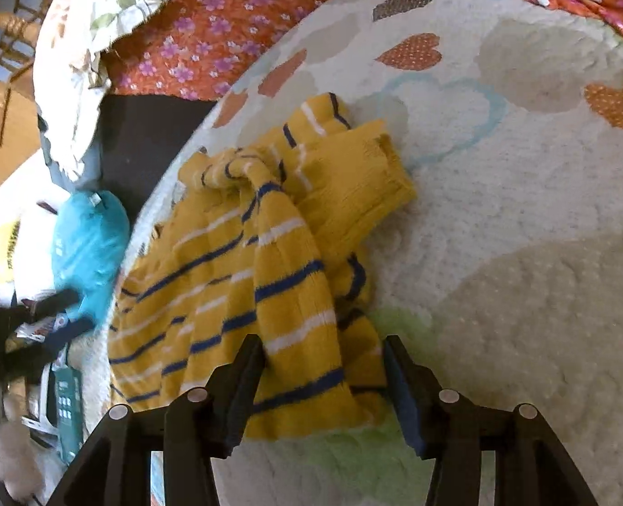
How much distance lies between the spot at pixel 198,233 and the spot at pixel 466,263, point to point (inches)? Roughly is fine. approx. 7 inches
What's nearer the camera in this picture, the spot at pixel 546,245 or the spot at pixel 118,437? the spot at pixel 118,437
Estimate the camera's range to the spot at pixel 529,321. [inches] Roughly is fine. approx. 3 inches
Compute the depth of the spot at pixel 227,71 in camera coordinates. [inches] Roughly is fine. approx. 16 inches
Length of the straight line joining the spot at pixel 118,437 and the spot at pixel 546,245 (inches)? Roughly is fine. approx. 6 inches
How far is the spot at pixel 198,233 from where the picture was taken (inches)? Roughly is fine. approx. 8 inches
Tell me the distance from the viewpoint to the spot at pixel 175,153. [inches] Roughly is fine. approx. 21 inches
